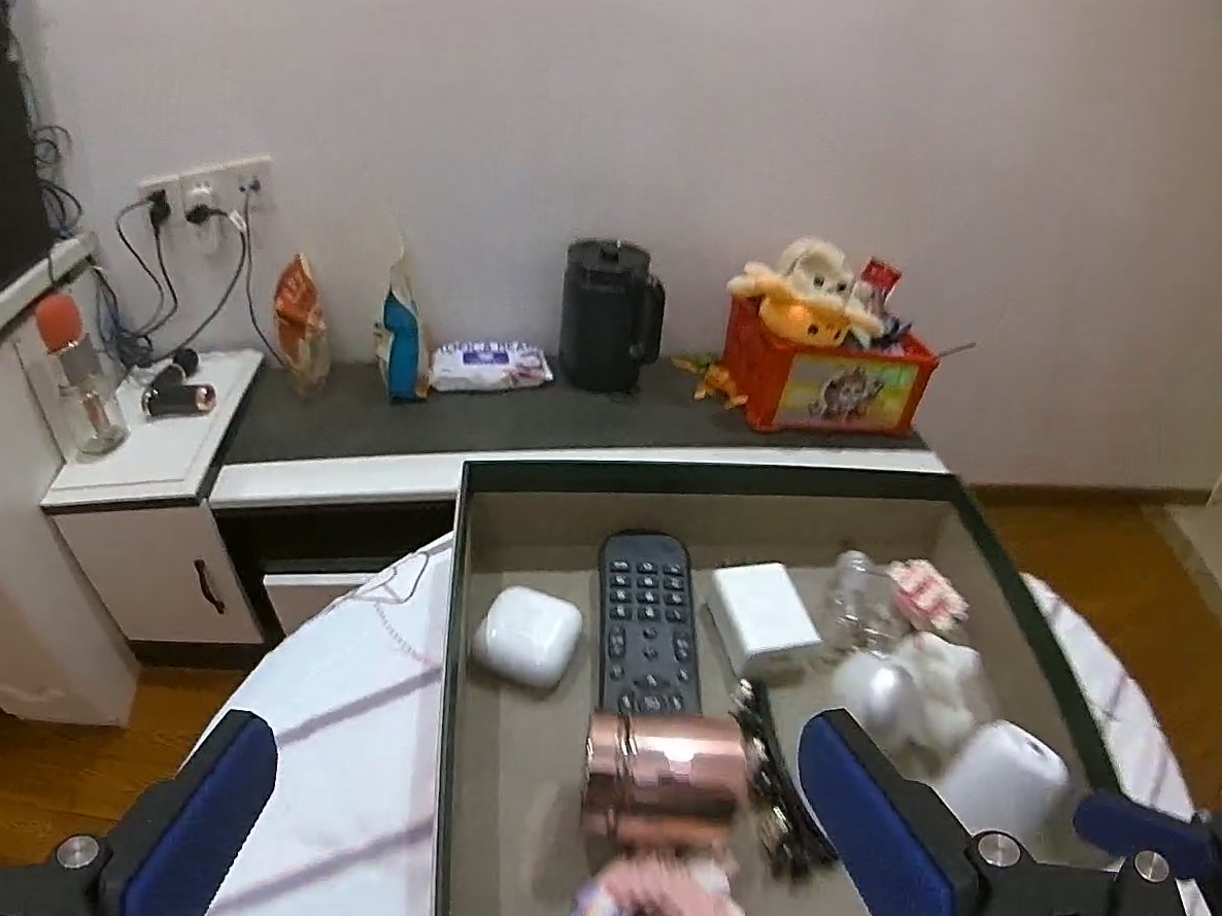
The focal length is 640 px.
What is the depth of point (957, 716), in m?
0.222
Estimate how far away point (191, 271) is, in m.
0.915
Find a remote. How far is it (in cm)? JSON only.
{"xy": [647, 601], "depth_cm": 28.6}
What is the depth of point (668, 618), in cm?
28.0
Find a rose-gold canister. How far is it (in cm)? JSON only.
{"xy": [664, 778], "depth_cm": 18.6}
